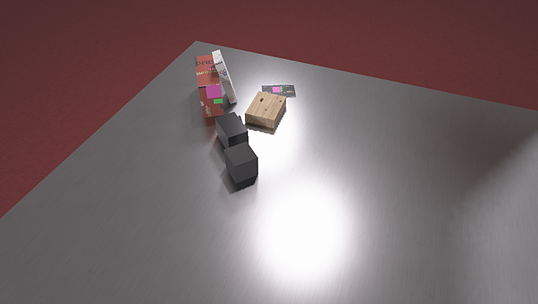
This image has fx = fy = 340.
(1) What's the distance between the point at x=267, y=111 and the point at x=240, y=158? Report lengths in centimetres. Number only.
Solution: 18.2
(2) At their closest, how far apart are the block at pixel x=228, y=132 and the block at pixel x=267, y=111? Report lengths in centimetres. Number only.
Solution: 3.2
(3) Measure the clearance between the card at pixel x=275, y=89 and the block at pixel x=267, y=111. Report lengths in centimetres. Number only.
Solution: 0.7
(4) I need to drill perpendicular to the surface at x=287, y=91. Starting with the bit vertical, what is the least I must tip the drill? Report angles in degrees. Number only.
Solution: 0
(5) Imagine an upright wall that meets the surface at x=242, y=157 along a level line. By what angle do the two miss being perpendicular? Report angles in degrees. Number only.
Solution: 0
